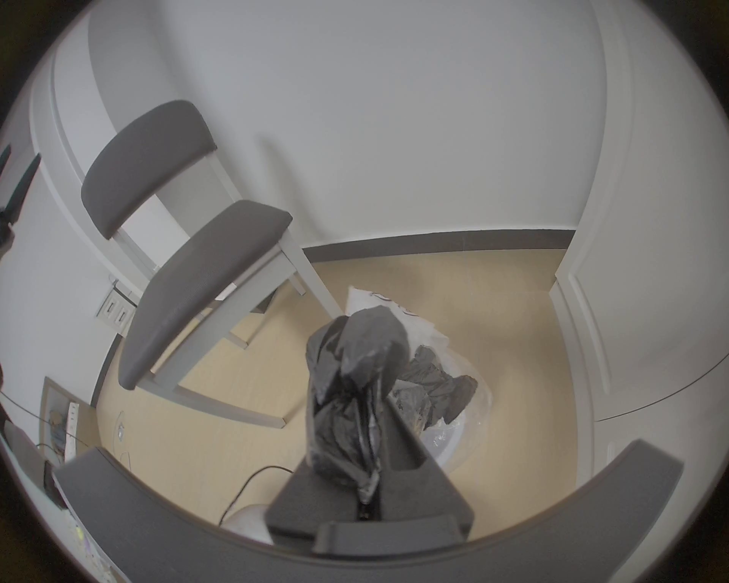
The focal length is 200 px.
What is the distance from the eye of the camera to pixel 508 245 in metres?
0.611

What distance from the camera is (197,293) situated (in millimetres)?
206

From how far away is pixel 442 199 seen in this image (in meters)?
0.553

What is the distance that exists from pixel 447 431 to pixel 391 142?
63.4 centimetres

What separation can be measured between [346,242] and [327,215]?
13.3 cm

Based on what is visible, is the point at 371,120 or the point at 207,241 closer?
the point at 207,241

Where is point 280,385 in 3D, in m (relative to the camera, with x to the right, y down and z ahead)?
(-0.269, 0.301, 0.568)

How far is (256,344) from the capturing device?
0.704m

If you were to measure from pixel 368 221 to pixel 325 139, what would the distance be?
12.12 inches

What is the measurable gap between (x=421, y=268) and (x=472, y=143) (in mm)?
436

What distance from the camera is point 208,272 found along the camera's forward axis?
0.216 meters

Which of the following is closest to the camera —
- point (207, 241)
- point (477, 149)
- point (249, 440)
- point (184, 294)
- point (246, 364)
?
point (184, 294)

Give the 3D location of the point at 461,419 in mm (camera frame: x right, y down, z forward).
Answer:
(124, 162, 208)

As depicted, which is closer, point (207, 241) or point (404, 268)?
point (207, 241)

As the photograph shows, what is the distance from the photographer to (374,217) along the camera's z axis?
26.06 inches

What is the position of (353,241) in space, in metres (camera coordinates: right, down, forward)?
(-0.042, -0.200, 0.763)

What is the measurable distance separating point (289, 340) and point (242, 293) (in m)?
0.459

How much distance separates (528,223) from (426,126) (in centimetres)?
46.2

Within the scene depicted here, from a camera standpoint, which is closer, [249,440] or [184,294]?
[184,294]

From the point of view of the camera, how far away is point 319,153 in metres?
0.508

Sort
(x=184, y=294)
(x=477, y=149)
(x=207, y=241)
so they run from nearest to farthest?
1. (x=184, y=294)
2. (x=207, y=241)
3. (x=477, y=149)

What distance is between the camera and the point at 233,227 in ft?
0.947

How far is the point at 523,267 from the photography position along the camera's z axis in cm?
56.3
